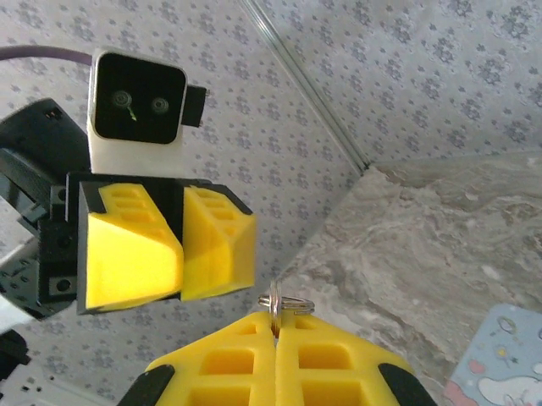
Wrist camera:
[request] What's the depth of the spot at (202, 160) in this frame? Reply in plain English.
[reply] The depth is 0.782 m.
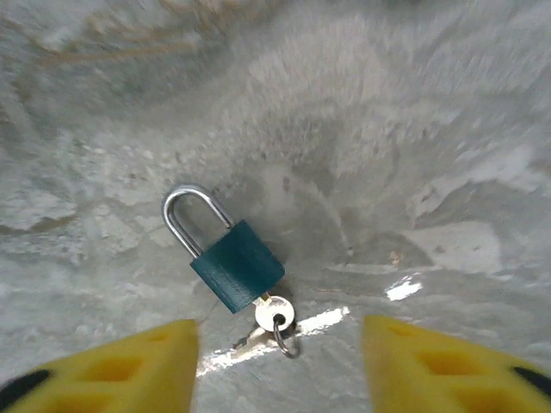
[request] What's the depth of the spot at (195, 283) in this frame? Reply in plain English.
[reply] The depth is 0.129 m.
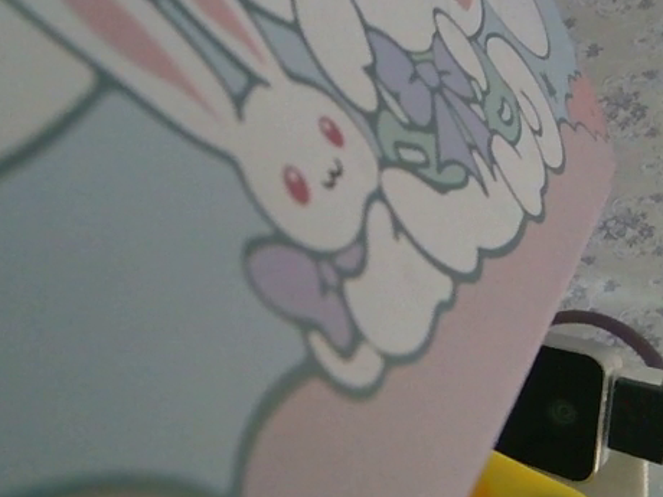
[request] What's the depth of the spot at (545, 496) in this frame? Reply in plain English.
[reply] The depth is 0.065 m.
